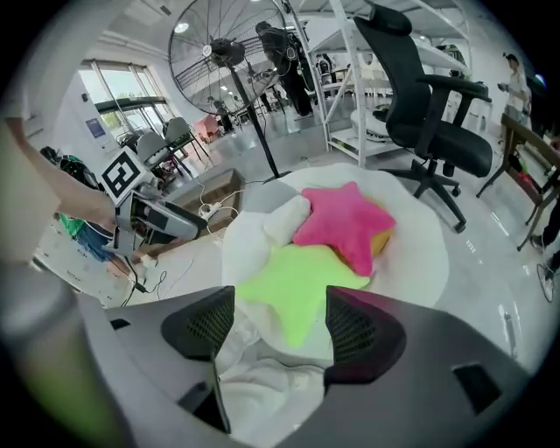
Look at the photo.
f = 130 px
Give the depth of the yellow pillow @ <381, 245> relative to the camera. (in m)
Approximately 0.368 meters

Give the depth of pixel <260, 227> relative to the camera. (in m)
Approximately 0.591 meters

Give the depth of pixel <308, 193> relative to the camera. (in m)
Approximately 0.483 meters

